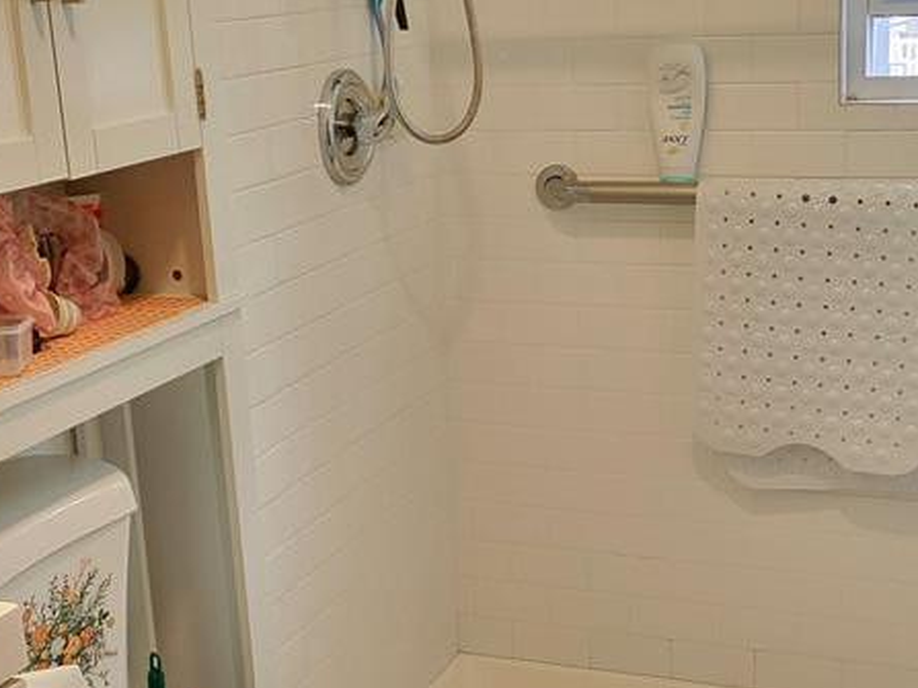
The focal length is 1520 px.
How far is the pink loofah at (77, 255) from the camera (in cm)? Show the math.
Endpoints: (48, 190), (96, 317)
Actual size ≈ 17.1 cm
Size in pixels = sqrt((96 - 48)^2 + (317 - 190)^2) = 136 px
Distance from the camera = focal length * actual size / size in pixels = 1520 * 17.1 / 136 = 191.1 cm
